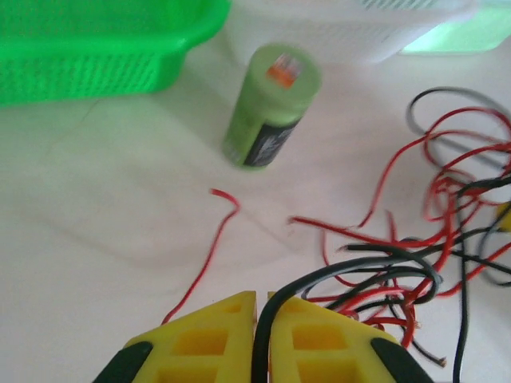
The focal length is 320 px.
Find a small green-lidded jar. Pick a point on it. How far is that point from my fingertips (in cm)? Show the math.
Where the fingertips would meet: pixel (261, 307), depth ≈ 9.4 cm
Small green-lidded jar: pixel (283, 80), depth ≈ 20.1 cm
Ahead = object depth - fingertip depth = 20.1 - 9.4 = 10.7 cm
Right of the fingertips ≈ 1.6 cm
Down from the fingertips ≈ -10.6 cm
Straight-line distance = sqrt(ahead^2 + right^2 + down^2) = sqrt(10.7^2 + 1.6^2 + (-10.6)^2) = 15.1 cm
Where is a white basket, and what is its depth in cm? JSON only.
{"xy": [339, 31], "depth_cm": 26.7}
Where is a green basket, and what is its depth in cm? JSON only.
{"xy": [68, 48], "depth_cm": 18.0}
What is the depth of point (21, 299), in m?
0.21
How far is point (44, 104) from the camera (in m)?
0.26
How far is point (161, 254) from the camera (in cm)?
24.4
